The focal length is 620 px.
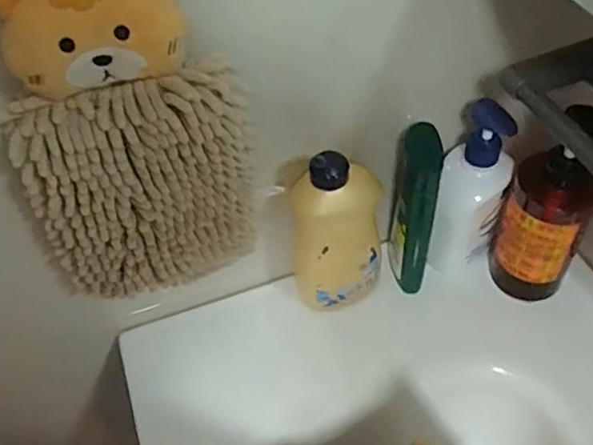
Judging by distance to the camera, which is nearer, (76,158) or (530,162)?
(76,158)

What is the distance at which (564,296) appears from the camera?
25.70 inches

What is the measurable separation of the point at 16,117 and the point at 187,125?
0.108m

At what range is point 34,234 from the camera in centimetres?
50.9

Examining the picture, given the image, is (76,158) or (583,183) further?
(583,183)

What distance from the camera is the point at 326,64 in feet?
1.637

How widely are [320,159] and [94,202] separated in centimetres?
17.6

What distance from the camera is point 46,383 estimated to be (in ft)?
1.992

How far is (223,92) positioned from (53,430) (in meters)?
0.419

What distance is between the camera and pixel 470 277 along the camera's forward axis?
2.159ft

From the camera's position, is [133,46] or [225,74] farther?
[225,74]

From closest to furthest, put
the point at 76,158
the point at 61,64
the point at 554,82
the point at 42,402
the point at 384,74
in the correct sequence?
the point at 61,64 < the point at 76,158 < the point at 554,82 < the point at 384,74 < the point at 42,402

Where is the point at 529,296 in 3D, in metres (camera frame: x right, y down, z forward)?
(0.235, 0.075, 0.627)

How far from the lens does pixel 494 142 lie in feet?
1.761

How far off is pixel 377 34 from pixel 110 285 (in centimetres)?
29.6

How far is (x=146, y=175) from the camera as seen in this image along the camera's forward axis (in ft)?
1.397

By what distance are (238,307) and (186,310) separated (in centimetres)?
5.7

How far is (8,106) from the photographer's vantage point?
15.12 inches

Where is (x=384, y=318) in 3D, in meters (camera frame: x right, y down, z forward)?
(0.089, 0.098, 0.627)

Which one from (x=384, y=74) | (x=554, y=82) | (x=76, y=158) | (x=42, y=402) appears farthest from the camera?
(x=42, y=402)

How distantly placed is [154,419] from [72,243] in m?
0.214

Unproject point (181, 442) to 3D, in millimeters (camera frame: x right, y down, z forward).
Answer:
(-107, 204, 569)

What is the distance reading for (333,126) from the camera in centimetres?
55.2
